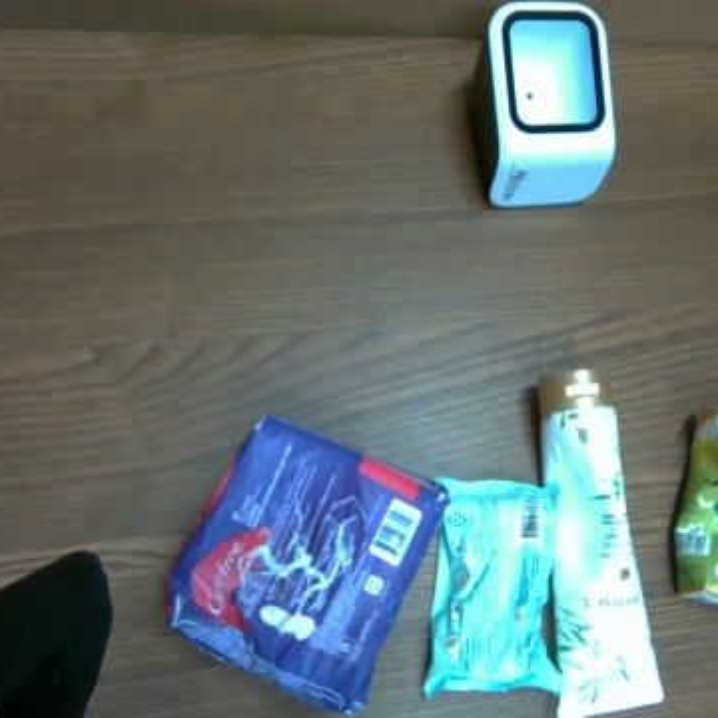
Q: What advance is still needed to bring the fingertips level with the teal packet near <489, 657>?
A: ~192mm
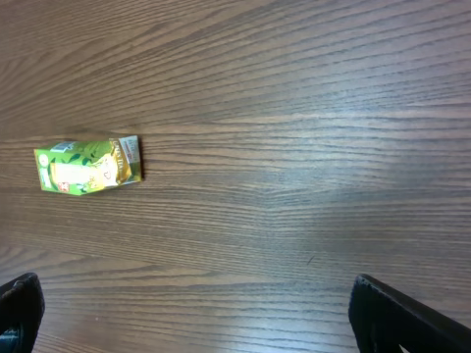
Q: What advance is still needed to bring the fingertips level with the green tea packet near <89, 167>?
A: ~253mm
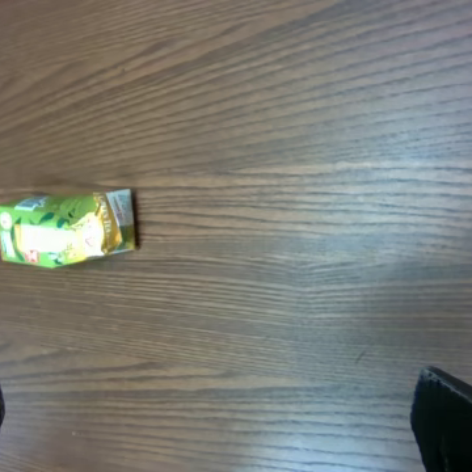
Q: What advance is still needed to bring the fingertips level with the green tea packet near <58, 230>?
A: ~256mm
